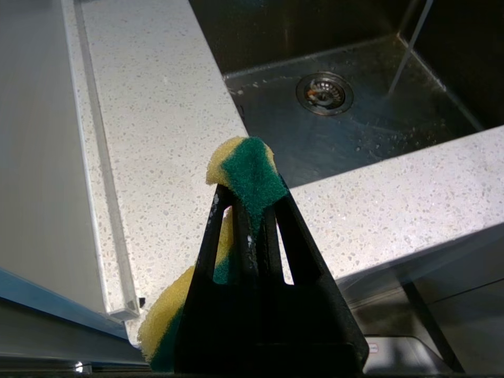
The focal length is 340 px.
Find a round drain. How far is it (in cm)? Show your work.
Pixel: (323, 88)
Endpoints: (296, 93), (352, 93)
Apparent span = 352 − 296 = 56 px
Physical span ≈ 11.4 cm
Distance = focal length × physical span ÷ apparent span = 340 × 11.4 ÷ 56 = 69.2 cm
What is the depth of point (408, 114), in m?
0.659
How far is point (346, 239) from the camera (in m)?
0.307
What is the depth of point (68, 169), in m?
0.277
